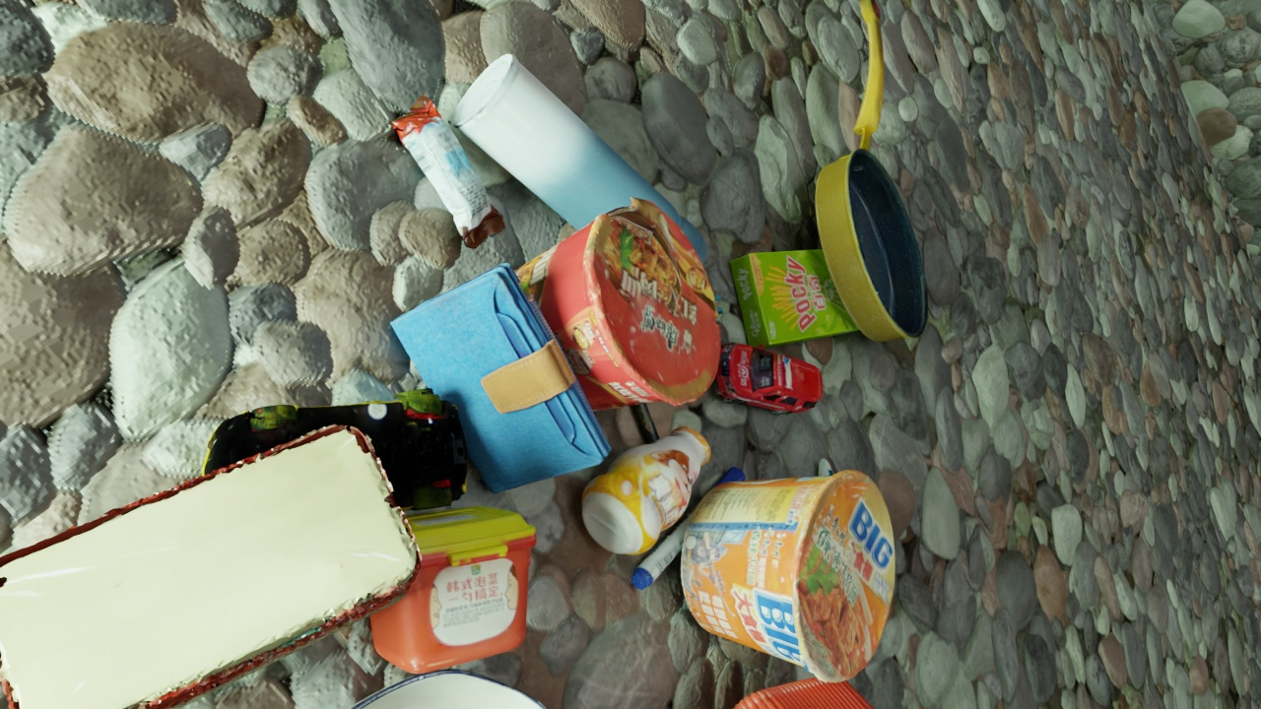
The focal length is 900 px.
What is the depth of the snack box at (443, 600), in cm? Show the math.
Endpoints: (452, 509), (452, 667)
Physical size ≈ 9.1 cm
Apparent size = 667 - 509 = 158 px
Distance from the camera = focal length * physical size / apparent size = 900 * 9.1 / 158 = 51.8 cm
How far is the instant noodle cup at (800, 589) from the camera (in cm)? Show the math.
Endpoints: (680, 576), (895, 576)
Physical size ≈ 16.3 cm
Apparent size = 895 - 680 = 215 px
Distance from the camera = focal length * physical size / apparent size = 900 * 16.3 / 215 = 68.2 cm
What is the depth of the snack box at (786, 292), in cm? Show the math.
Endpoints: (730, 261), (857, 330)
Physical size ≈ 13.7 cm
Apparent size = sqrt((857 - 730)^2 + (330 - 261)^2) = 145 px
Distance from the camera = focal length * physical size / apparent size = 900 * 13.7 / 145 = 85.0 cm
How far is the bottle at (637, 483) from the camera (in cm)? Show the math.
Endpoints: (594, 540), (701, 434)
Physical size ≈ 10.9 cm
Apparent size = sqrt((701 - 594)^2 + (540 - 434)^2) = 151 px
Distance from the camera = focal length * physical size / apparent size = 900 * 10.9 / 151 = 65.0 cm
